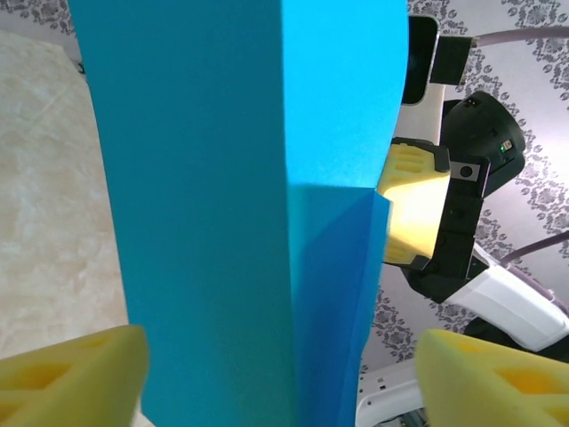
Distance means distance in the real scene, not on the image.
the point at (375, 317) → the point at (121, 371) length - 77.1 centimetres
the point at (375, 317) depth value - 78.4 centimetres
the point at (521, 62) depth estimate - 61.6 centimetres
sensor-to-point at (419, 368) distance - 9.3 centimetres
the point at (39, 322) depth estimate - 35.8 centimetres
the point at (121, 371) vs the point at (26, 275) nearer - the point at (121, 371)
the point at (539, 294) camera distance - 37.0 centimetres
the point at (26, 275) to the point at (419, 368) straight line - 42.1 centimetres
